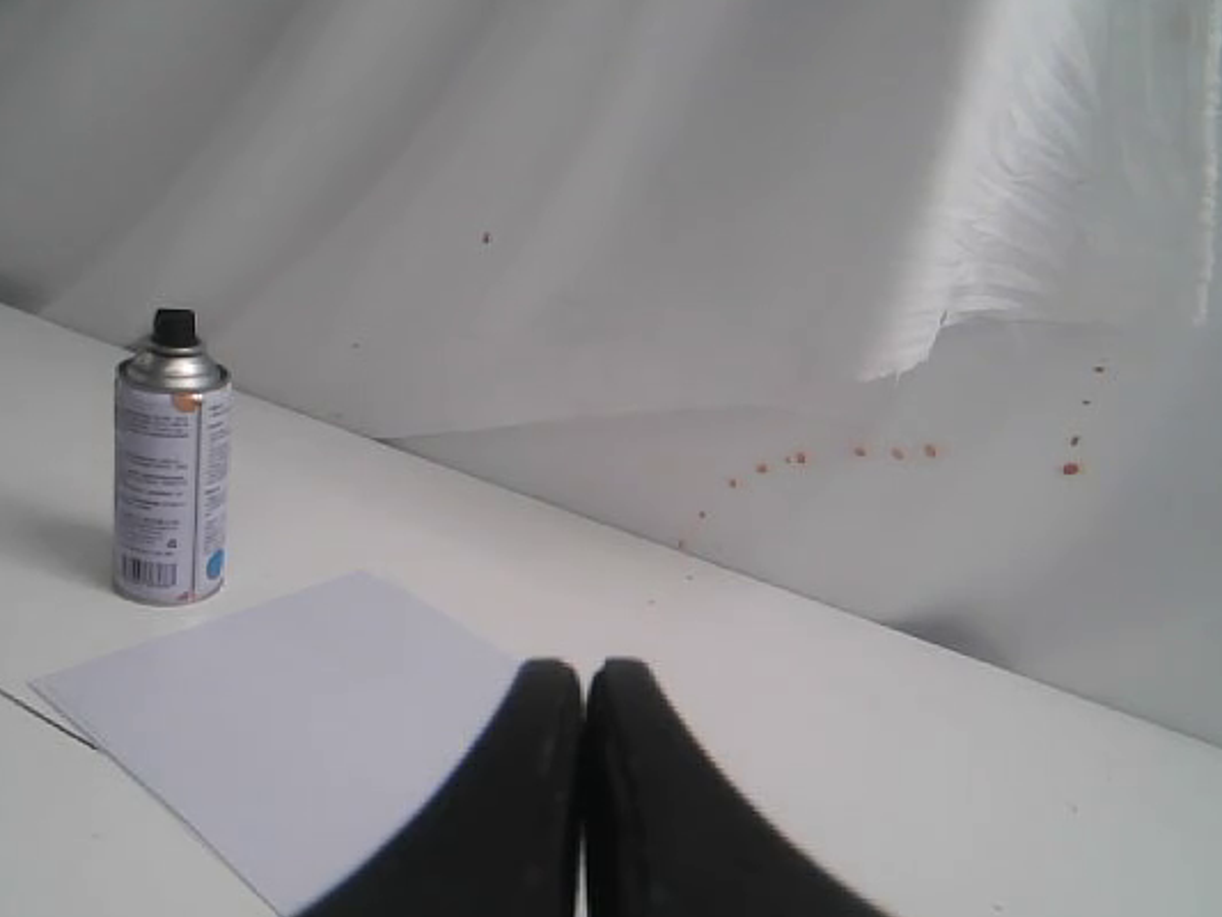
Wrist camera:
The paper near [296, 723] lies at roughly 55 centimetres from the camera.
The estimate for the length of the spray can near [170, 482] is 17 centimetres.
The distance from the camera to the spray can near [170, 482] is 60 centimetres.
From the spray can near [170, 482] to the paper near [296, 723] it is 15 centimetres.
